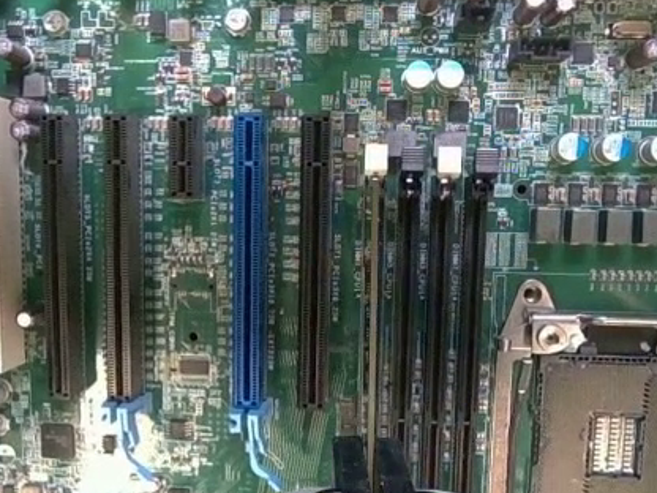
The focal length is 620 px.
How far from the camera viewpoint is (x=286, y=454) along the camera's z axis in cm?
20.0

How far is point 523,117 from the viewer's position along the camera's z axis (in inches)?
7.51

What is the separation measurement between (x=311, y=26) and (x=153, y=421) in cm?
13.6

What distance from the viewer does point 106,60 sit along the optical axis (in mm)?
197

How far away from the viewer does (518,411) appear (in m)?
0.194

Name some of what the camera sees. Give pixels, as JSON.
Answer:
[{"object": "ram", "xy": [375, 372]}]

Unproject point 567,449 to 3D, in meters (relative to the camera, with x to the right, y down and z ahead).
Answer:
(0.075, 0.064, 0.193)

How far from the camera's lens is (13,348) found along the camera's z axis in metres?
0.193

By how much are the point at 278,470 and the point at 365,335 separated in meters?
0.054

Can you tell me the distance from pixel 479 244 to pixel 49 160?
133 mm

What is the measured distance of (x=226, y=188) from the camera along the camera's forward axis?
0.197 m

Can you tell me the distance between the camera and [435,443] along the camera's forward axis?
195 mm

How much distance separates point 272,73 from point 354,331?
0.084 m

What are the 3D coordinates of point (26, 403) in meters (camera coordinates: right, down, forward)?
(-0.102, 0.053, 0.203)

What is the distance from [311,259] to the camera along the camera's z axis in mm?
188
